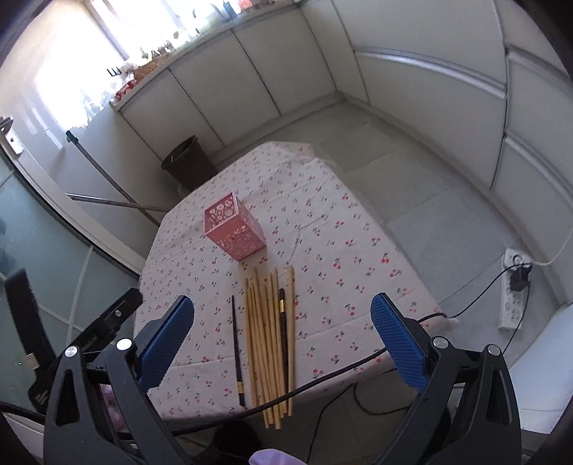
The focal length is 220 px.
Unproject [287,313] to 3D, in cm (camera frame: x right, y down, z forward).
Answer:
(0.7, 11.9, 32.8)

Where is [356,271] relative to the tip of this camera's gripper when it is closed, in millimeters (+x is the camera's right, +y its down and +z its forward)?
(110, 16, 188)

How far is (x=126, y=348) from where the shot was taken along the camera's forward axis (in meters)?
0.058

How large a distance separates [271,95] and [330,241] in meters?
1.144

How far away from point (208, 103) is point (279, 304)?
1216 mm

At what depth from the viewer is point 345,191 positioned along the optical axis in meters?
0.419

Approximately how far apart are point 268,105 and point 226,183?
0.835 meters

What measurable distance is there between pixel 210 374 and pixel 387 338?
1.117ft

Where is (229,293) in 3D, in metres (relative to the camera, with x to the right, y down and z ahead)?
(-0.101, 0.107, 0.400)

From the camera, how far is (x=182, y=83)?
36.42 inches

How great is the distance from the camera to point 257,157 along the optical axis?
2.096 feet

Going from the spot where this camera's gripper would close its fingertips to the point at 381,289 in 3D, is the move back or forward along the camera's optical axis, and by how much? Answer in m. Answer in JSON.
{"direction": "forward", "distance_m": 0.154}

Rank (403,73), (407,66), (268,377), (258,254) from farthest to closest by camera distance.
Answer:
(403,73) → (407,66) → (258,254) → (268,377)

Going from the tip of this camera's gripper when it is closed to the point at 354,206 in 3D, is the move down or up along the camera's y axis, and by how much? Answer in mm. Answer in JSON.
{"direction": "up", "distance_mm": 92}

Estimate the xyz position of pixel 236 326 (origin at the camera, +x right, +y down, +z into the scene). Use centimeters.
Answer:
(-8.0, 15.4, 35.3)

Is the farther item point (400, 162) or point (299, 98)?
point (299, 98)

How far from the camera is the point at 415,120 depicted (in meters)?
0.640

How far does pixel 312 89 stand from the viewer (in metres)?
1.136

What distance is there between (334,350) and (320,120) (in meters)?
1.265

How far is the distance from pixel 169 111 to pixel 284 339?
4.338 feet

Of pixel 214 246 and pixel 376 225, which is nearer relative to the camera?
pixel 376 225

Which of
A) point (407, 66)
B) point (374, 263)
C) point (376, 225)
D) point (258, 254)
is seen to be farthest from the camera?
point (407, 66)

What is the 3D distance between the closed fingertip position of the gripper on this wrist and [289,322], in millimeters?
207

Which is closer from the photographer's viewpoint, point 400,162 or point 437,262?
point 437,262

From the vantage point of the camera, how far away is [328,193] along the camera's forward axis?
1.431 ft

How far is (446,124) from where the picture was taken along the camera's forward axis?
1.584 feet

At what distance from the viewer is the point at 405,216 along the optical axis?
0.614 meters
